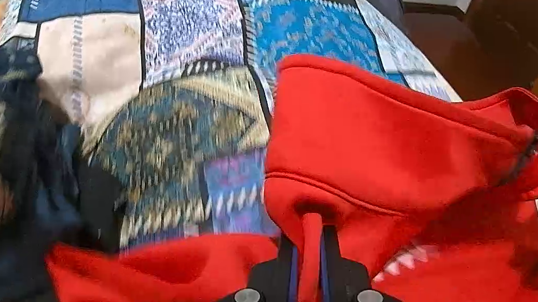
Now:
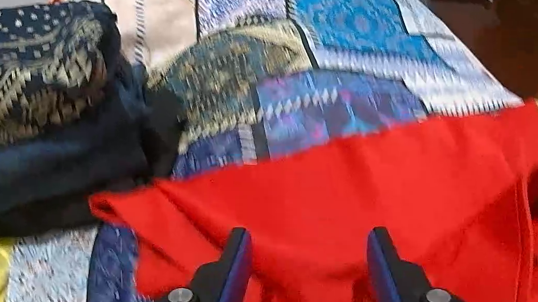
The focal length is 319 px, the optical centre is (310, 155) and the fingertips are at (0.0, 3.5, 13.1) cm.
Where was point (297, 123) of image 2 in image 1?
[252, 222]
